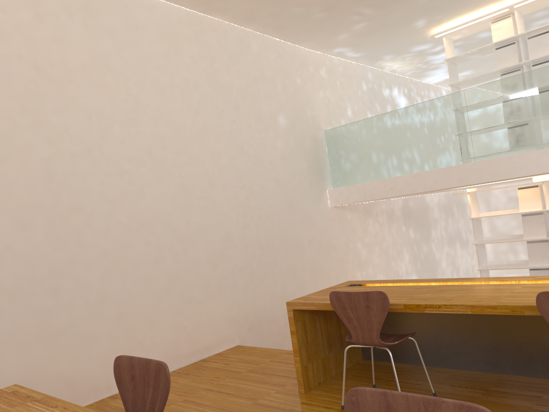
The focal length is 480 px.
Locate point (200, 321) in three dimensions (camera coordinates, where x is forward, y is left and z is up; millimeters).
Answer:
(4377, 679, -1064)

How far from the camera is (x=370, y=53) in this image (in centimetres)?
672

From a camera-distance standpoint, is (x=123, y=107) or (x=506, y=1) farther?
(x=506, y=1)

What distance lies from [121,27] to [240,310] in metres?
2.85

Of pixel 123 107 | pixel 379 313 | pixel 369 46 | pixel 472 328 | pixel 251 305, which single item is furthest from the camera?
pixel 369 46

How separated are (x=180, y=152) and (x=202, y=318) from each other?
5.12ft

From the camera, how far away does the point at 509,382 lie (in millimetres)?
2829

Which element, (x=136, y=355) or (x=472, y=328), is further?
(x=136, y=355)

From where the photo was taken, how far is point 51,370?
11.1ft

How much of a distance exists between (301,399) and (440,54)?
5.98 meters

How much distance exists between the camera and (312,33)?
572 cm

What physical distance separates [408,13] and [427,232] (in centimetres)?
386

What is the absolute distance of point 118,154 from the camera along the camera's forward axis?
3976mm

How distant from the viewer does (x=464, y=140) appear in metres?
5.00

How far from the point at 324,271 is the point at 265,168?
4.98 feet

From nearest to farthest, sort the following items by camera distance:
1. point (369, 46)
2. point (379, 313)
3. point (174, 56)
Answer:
1. point (379, 313)
2. point (174, 56)
3. point (369, 46)

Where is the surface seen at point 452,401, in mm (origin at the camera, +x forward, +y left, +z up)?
(1058, -397, -434)

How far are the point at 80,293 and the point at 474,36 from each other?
19.8 feet

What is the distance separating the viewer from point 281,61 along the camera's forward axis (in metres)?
5.74

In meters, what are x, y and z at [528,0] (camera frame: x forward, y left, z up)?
(5.40, -2.89, 2.33)

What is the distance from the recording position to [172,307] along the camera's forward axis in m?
4.17

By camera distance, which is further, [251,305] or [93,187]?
[251,305]

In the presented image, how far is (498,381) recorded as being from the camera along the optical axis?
2.87m
